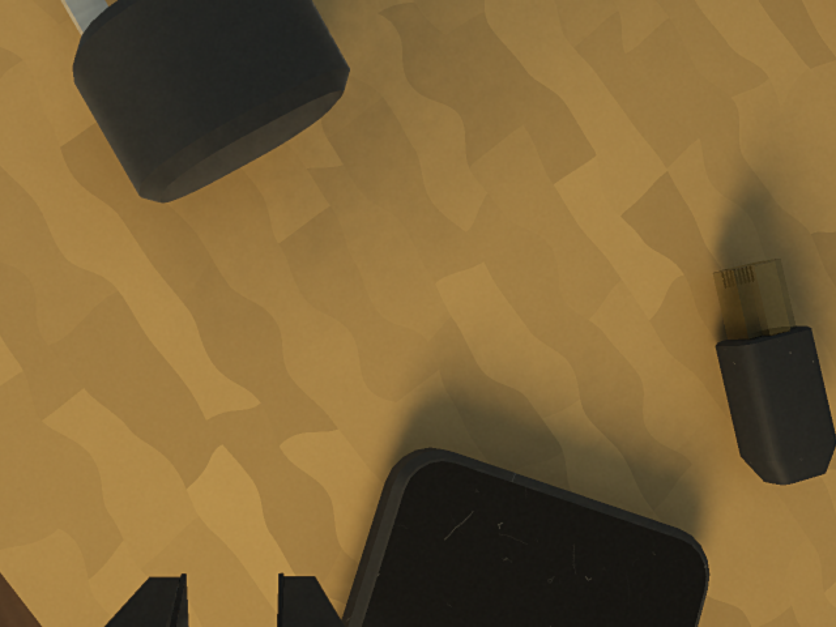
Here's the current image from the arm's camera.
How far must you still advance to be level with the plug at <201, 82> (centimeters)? 2.3 cm.
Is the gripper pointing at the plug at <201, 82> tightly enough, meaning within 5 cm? Nope.
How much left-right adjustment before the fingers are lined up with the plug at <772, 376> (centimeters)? Right 10.7 cm.
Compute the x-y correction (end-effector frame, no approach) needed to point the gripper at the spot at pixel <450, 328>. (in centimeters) Right 4.1 cm, then up 2.5 cm.
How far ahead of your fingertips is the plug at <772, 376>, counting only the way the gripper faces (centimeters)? 5.5 cm.
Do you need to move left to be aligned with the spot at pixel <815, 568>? Nope.
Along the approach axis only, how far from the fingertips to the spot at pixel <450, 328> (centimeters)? 5.7 cm.
